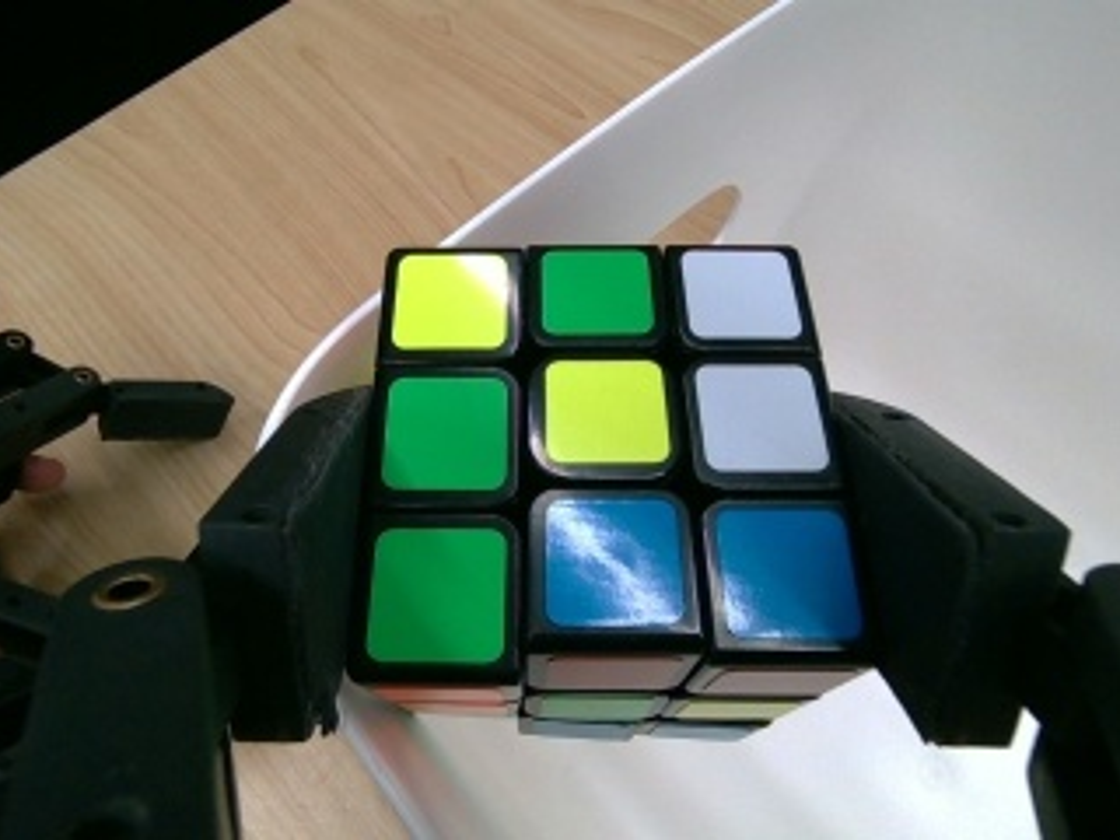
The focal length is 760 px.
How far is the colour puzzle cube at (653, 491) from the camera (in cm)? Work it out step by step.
True size ≈ 5.5 cm
Edge pixels: (365, 491), (841, 491)
Apparent size = 841 − 365 = 476 px
Distance from the camera = focal length × true size / apparent size = 760 × 5.5 / 476 = 8.8 cm
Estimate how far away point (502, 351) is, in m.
0.097
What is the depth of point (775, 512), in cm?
8.7
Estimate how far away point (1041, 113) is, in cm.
15.9
